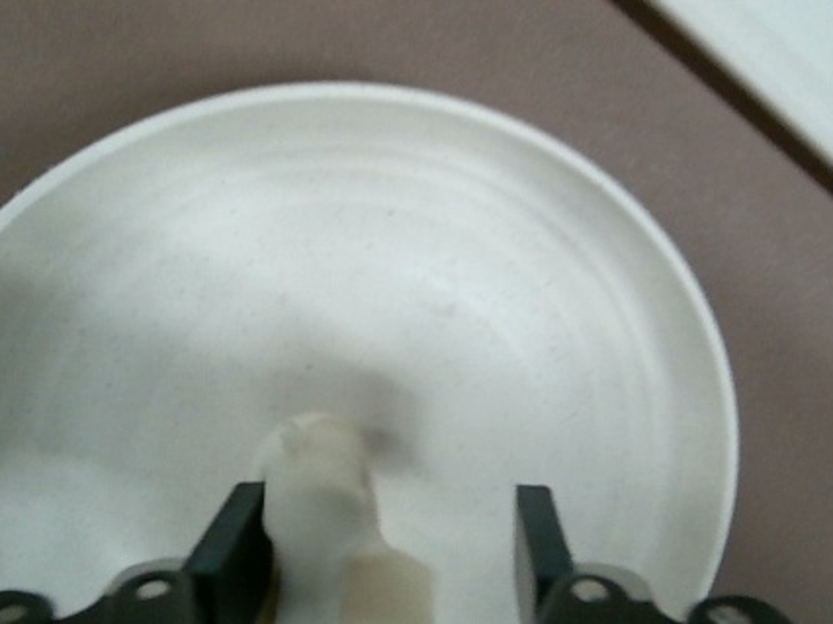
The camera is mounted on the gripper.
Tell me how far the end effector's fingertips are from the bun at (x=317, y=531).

I estimate 3.2 centimeters.

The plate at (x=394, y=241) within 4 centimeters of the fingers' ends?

no

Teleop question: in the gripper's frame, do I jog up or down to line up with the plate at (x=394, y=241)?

Move the gripper up.

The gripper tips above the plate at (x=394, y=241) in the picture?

No.

